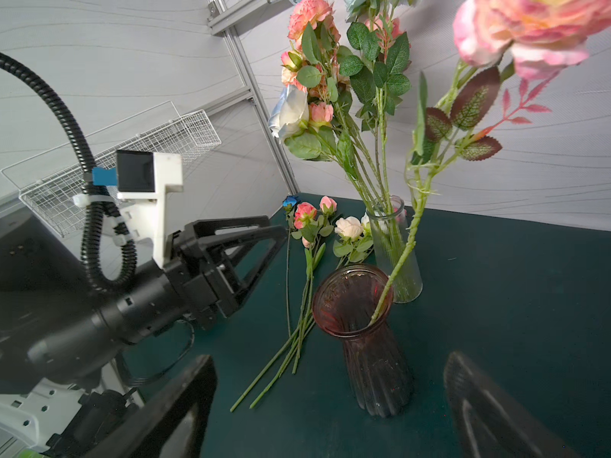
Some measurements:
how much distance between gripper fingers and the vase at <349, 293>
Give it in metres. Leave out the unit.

0.253

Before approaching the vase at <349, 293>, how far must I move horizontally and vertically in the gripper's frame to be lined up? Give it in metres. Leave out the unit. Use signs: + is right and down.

[0.030, 0.142]

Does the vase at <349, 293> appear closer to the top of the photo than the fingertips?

yes

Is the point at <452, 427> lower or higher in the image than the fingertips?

lower

